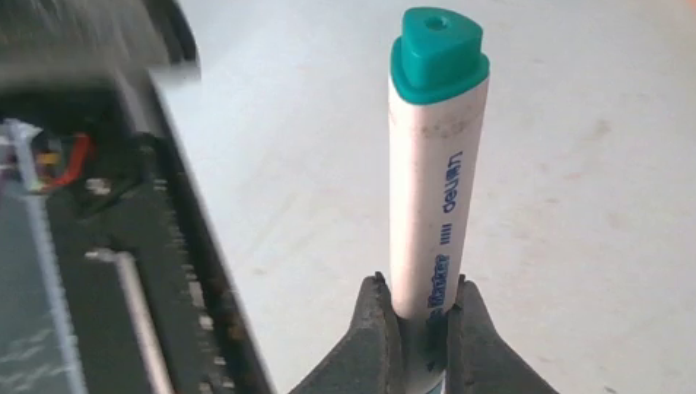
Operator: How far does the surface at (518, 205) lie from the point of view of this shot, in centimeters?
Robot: 37.3
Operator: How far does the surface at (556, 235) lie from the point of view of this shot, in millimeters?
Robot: 356
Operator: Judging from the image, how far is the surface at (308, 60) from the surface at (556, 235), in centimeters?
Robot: 23.1
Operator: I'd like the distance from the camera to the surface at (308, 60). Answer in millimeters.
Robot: 481
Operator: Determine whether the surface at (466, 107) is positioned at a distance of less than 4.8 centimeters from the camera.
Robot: No.
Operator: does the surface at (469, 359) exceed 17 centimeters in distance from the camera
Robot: No.
